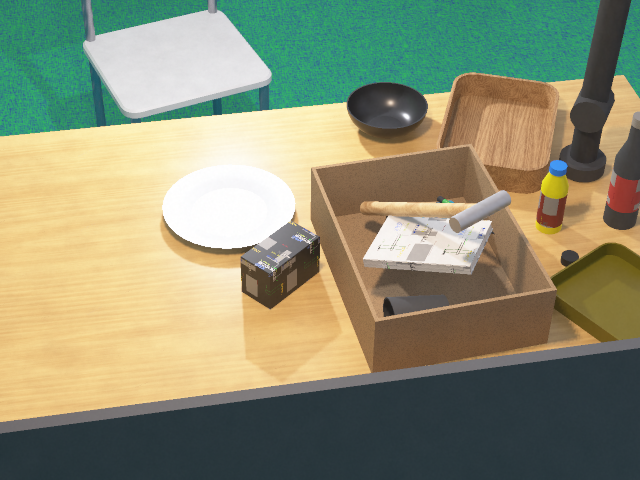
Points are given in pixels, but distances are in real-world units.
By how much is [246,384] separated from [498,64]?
2668 mm

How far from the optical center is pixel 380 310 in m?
2.109

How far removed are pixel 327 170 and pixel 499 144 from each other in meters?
0.428

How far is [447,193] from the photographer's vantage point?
232.8 cm

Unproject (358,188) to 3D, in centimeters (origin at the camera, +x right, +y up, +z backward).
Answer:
(7.0, 9.3, -226.5)

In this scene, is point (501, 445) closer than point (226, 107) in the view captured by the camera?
Yes

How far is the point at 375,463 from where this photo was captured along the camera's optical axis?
6.061 feet

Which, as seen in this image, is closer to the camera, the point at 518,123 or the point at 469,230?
the point at 469,230

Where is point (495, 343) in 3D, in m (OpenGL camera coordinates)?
(0.284, -0.167, -2.026)

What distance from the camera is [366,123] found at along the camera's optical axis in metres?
2.515

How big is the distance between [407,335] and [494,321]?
145 mm

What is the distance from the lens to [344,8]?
15.350 ft

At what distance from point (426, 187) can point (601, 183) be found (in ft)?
1.145

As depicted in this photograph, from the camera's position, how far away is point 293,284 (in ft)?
6.998

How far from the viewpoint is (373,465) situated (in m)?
1.850

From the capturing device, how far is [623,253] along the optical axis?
2.208 m

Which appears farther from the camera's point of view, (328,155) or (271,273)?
(328,155)
